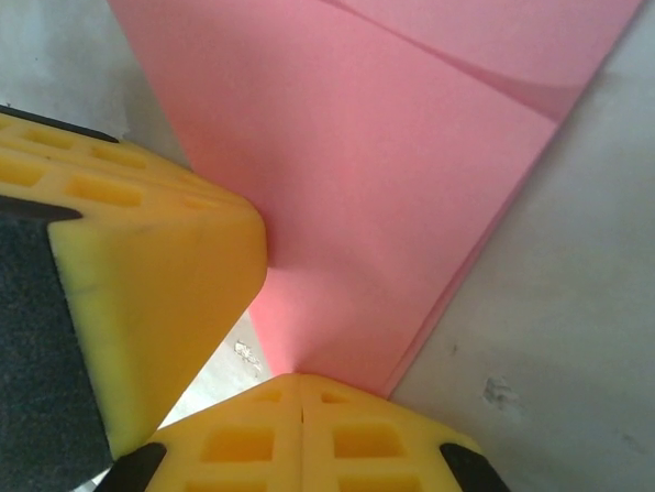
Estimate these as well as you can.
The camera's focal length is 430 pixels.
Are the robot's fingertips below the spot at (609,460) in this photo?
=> No.
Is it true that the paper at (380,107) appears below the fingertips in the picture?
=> No.
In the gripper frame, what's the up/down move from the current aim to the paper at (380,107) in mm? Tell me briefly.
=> A correction of 61 millimeters up.
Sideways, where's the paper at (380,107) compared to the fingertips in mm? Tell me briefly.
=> Maybe 11 millimeters to the right.
